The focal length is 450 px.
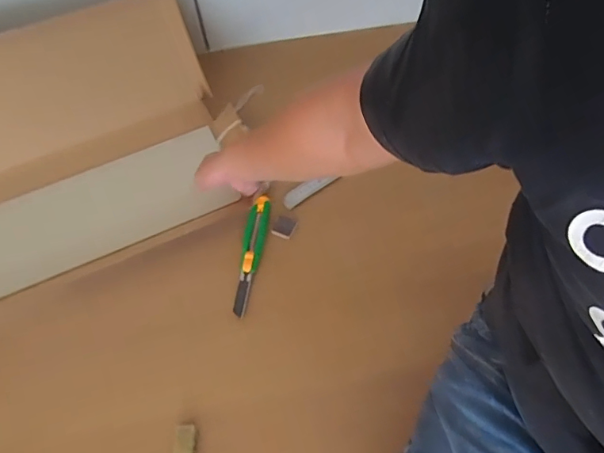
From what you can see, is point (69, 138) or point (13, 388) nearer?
point (13, 388)

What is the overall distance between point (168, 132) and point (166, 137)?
11 millimetres

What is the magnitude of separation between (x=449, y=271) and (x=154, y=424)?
48.2 centimetres

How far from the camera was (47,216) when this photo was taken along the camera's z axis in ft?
2.57

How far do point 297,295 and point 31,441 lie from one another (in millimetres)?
430

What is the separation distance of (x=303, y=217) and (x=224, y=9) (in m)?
0.43

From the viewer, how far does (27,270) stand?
0.79m

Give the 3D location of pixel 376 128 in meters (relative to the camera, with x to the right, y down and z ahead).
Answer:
(0.058, -0.076, 0.352)

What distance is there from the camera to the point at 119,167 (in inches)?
32.36

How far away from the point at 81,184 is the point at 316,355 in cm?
51.1

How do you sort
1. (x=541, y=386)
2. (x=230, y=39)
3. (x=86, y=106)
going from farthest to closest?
(x=230, y=39) → (x=86, y=106) → (x=541, y=386)

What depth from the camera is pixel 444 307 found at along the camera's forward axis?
682 millimetres

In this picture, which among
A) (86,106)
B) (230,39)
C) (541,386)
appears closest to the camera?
(541,386)

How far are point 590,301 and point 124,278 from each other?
25.43 inches

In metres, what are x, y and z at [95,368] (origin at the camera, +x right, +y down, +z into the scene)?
(-0.306, 0.211, 0.671)

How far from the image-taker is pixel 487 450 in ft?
1.38

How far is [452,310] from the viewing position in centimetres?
67.9

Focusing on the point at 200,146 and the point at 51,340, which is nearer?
the point at 51,340

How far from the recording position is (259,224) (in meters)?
0.77

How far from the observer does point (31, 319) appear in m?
0.69

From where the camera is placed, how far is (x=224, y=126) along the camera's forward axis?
88.2 cm

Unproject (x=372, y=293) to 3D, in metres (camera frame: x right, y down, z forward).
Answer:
(0.108, 0.103, 0.696)

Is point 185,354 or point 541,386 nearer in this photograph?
point 541,386
